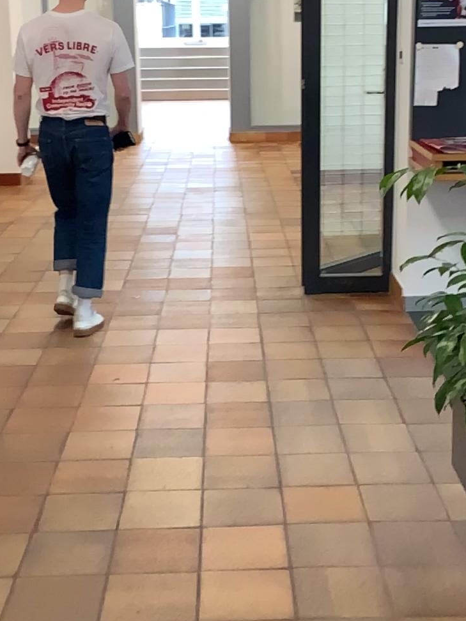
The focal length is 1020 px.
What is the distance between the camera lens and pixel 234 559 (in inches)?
116

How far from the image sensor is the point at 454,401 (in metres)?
2.36

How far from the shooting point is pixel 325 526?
10.2 feet

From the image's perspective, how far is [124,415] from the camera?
3.94 m

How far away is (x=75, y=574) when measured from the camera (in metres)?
2.89

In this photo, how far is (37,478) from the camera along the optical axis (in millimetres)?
3457

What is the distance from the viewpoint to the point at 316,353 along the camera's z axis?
455 centimetres

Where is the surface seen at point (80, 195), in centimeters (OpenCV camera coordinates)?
(-72, -54, 481)

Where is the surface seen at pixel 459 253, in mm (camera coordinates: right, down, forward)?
(587, -149, 2633)

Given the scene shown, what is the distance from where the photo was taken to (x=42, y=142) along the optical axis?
15.7ft

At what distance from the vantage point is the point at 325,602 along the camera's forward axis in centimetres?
272
